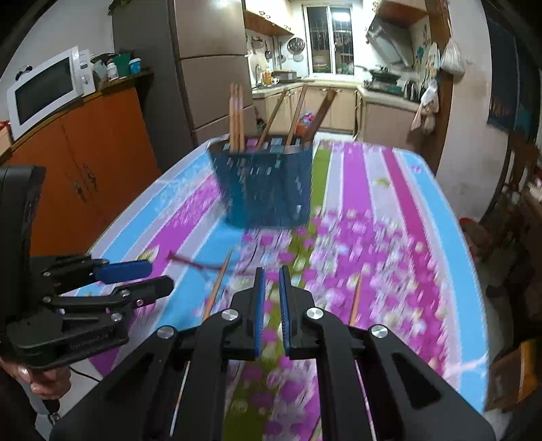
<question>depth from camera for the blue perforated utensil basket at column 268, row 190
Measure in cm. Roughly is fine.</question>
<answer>29 cm</answer>
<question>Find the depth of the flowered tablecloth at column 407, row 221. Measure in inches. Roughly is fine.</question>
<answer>13 in</answer>
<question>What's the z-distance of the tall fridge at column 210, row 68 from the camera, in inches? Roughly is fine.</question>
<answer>30 in</answer>
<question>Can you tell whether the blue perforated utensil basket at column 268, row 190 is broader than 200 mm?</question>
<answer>no</answer>
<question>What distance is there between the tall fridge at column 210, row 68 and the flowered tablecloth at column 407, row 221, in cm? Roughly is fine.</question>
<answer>103 cm</answer>
